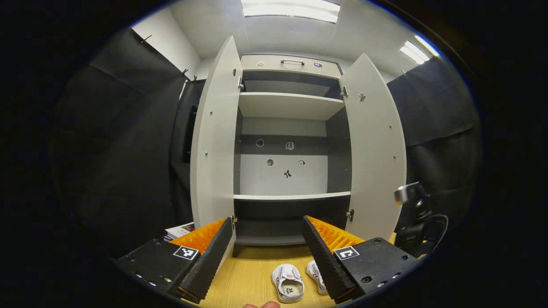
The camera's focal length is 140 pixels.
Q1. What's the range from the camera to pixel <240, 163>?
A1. About 72.1 cm.

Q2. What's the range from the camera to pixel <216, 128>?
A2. About 31.3 cm.

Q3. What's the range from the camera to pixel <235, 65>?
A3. About 40.9 cm.

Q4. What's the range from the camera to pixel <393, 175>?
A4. About 26.5 cm.

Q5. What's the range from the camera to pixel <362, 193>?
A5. About 39.1 cm.

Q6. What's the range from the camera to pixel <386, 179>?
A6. About 28.9 cm.

